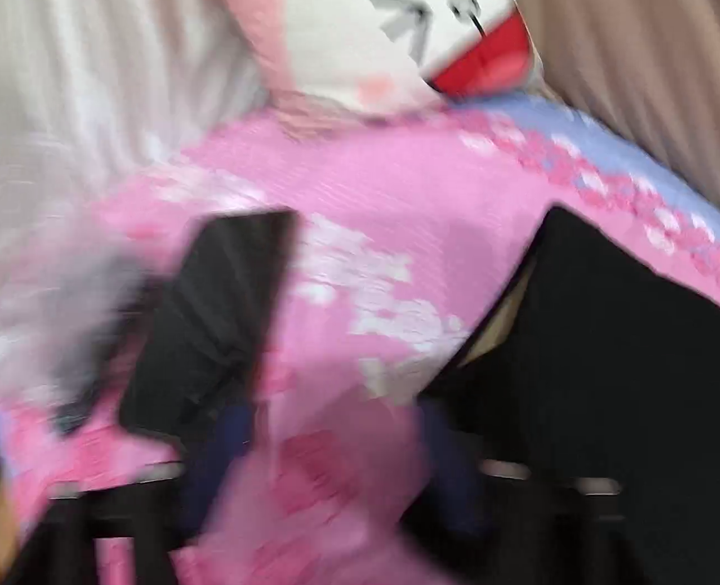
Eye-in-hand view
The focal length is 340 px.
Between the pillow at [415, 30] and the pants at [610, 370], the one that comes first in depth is the pants.
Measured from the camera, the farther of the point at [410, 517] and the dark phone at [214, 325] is the dark phone at [214, 325].
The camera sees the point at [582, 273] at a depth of 15 cm.
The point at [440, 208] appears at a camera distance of 23 cm.
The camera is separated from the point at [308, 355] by 16 cm.
